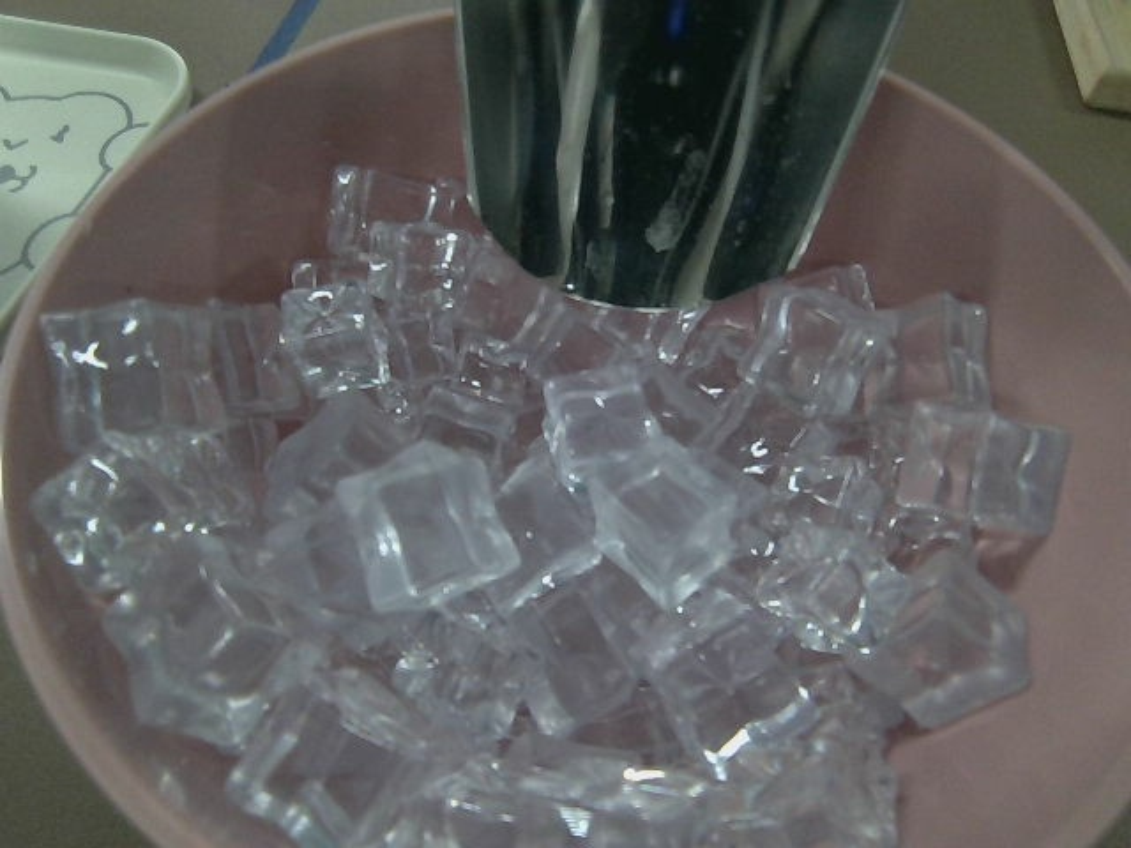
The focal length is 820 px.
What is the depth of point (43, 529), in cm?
12.3
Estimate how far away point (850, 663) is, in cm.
15.2
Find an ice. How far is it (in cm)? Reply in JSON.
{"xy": [131, 361], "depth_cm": 14.2}
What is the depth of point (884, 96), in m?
0.188
